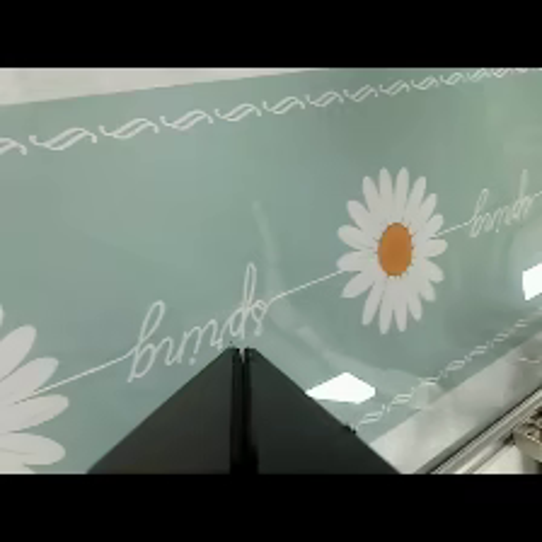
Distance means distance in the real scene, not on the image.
the spot at (402, 417)–the spot at (446, 163) distance ... 20.1 centimetres
the spot at (37, 129) z distance from camera ... 27.5 centimetres
depth gap the spot at (402, 417) vs the spot at (90, 291) ... 15.0 centimetres
viewer distance to the spot at (444, 318) ... 46.7 centimetres
dist the spot at (310, 364) to the spot at (444, 318) ... 14.4 centimetres
the spot at (364, 143) z-depth ... 40.2 centimetres
the spot at (446, 163) distance to camera ... 45.6 centimetres
the spot at (37, 129) distance from the spot at (90, 291) ... 8.2 centimetres
